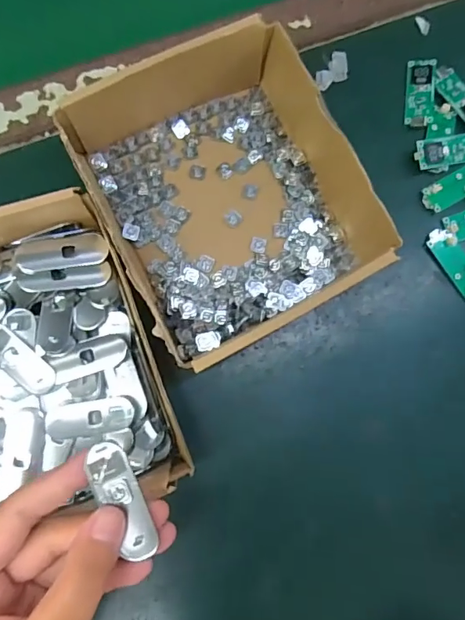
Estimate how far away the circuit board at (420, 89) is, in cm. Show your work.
Edges: (421, 60), (418, 127)
Physical span ≈ 4.8 cm
Span in pixels = sqrt((421 - 418)^2 + (127 - 60)^2) = 67 px
Focal length ≈ 470 px
Depth = focal length * physical span / span in pixels = 470 * 4.8 / 67 = 33.7 cm
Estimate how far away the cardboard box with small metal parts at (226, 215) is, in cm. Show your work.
Edges: (163, 51), (296, 319)
Physical span ≈ 18.3 cm
Span in pixels = sqrt((296 - 163)^2 + (319 - 51)^2) = 299 px
Depth = focal length * physical span / span in pixels = 470 * 18.3 / 299 = 28.8 cm
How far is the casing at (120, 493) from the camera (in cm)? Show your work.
Edges: (96, 444), (144, 561)
Physical span ≈ 5.3 cm
Span in pixels = sqrt((144 - 96)^2 + (561 - 444)^2) = 126 px
Depth = focal length * physical span / span in pixels = 470 * 5.3 / 126 = 19.8 cm
